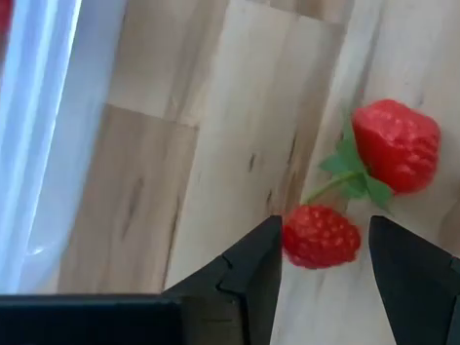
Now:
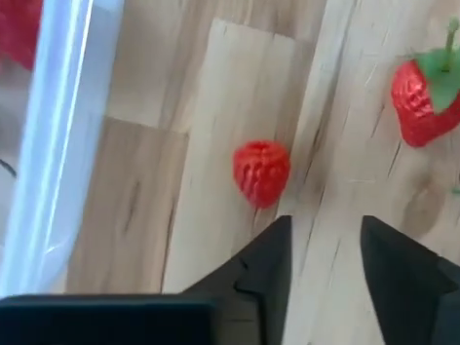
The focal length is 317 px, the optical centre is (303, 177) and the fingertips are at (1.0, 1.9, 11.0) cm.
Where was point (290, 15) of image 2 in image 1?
out of view
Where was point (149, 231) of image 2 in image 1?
[150, 234]
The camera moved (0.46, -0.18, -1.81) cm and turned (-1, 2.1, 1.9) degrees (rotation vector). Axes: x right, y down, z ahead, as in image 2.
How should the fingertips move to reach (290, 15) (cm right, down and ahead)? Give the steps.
Same point in image 1: out of view, so can't triangulate
Depth by eye ~ 13.0 cm
Right of the camera = (x - centre x) * depth / focal length = (290 - 303) * 13.0 / 317 = -0.5 cm
Down from the camera = (y - centre y) * depth / focal length = (15 - 177) * 13.0 / 317 = -6.6 cm
Offset = (right, down, depth) - fingertips = (-0.5, -6.6, 13.0) - (1.0, 1.9, 11.0) = (-1.5, -8.5, 2.0) cm
Would the fingertips close on that exact spot? no
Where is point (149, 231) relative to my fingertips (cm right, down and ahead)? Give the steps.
Same point in image 1: (150, 234)
Lens distortion: small
Without the rotation = (150, 234) rotated by (1, -2.1, -1.9) degrees = (138, 235)
Disparity in x = 138 - 149 = -11 px
Pixels from centre = 138 - 303 = -165 px
Depth = (focal length * move right - pixels from centre * move ahead) / disparity = (317 * 0.46 - (-165) * (-1.81)) / (-11) = (145.82 - 298.65) / (-11) = -152.83 / (-11) = 13.9 cm
Right of the camera = (x - centre x) * depth / focal length = (149 - 303) * 13.9 / 317 = -6.8 cm
Down from the camera = (y - centre y) * depth / focal length = (231 - 177) * 13.9 / 317 = 2.4 cm
Offset = (right, down, depth) - fingertips = (-6.8, 2.4, 13.9) - (1.0, 1.9, 11.0) = (-7.8, 0.5, 2.9) cm
Would the fingertips close on that exact spot? no
